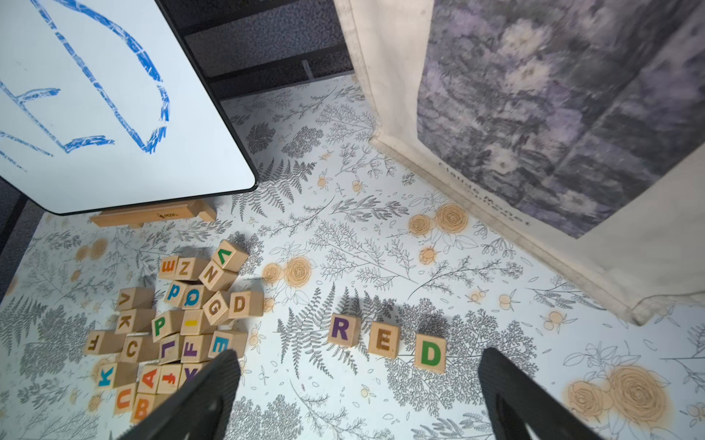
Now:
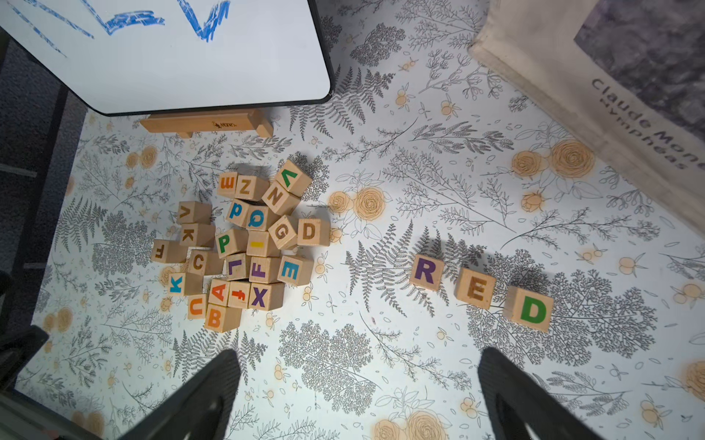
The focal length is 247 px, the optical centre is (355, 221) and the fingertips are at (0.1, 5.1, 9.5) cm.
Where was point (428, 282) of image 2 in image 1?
[343, 339]
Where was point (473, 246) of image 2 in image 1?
[385, 300]
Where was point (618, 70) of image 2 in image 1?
[445, 158]
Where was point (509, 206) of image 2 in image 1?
[410, 261]
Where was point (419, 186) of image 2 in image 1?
[338, 251]
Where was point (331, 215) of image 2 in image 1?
[265, 286]
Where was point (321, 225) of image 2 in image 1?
[251, 296]
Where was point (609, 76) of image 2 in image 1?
[443, 161]
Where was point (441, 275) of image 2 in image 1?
[358, 331]
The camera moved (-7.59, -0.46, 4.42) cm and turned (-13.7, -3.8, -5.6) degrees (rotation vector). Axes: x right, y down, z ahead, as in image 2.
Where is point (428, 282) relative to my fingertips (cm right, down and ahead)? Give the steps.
Same point in image 1: (343, 339)
Lens distortion: small
Without the rotation = (343, 339) rotated by (13.7, 3.8, 5.6) degrees = (352, 272)
Disparity in x = 352 - 428 = -76 px
Pixels from centre = 352 - 355 = -3 px
Depth = (focal length * move right - pixels from centre * move ahead) / disparity = (247 * (-7.59) - (-3) * 4.42) / (-76) = (-1874.73 - (-13.26)) / (-76) = -1861.47 / (-76) = 24.5 cm
Right of the camera: about 7.2 cm
Down from the camera: about 5.7 cm
Offset = (right, down, depth) - fingertips = (7.2, 5.7, 24.5) - (0.1, 5.1, 9.5) = (7.1, 0.6, 15.0) cm
Between the fingers? no
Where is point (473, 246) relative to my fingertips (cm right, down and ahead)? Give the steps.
Same point in image 1: (385, 300)
Lens distortion: small
Without the rotation = (385, 300) rotated by (13.7, 3.8, 5.6) degrees = (395, 242)
Disparity in x = 395 - 473 = -78 px
Pixels from centre = 395 - 355 = 40 px
Depth = (focal length * move right - pixels from centre * move ahead) / disparity = (247 * (-7.59) - 40 * 4.42) / (-78) = (-1874.73 - 176.8) / (-78) = -2051.53 / (-78) = 26.3 cm
Right of the camera: about 12.4 cm
Down from the camera: about 2.5 cm
Offset = (right, down, depth) - fingertips = (12.4, 2.5, 26.3) - (0.1, 5.1, 9.5) = (12.3, -2.6, 16.8) cm
Between the fingers? no
